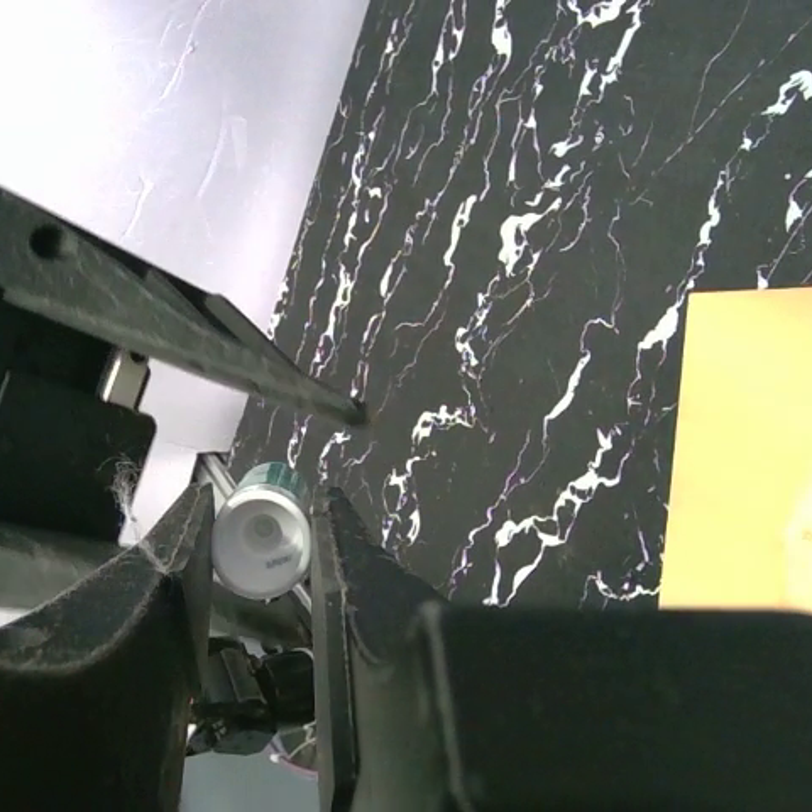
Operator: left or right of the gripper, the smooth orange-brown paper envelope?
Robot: right
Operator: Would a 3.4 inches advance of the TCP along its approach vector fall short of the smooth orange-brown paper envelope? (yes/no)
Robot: Yes
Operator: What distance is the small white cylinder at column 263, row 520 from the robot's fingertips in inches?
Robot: 0.5
